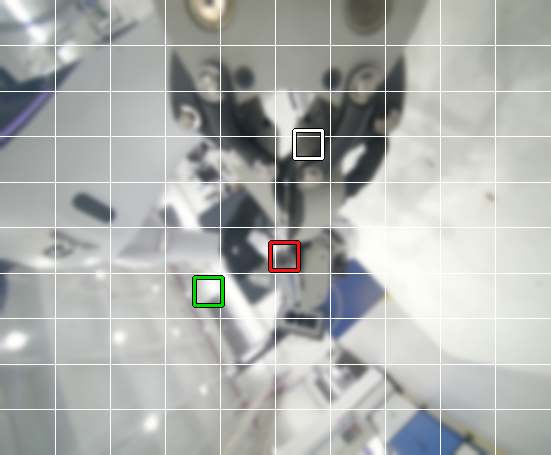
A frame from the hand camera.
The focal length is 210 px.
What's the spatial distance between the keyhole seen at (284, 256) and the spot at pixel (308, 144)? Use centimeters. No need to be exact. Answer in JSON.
{"value_cm": 8}
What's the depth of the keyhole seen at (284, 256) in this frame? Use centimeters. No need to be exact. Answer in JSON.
{"value_cm": 15}
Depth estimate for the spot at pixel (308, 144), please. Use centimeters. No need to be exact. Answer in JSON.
{"value_cm": 9}
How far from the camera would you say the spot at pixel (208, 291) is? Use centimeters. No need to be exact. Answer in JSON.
{"value_cm": 642}
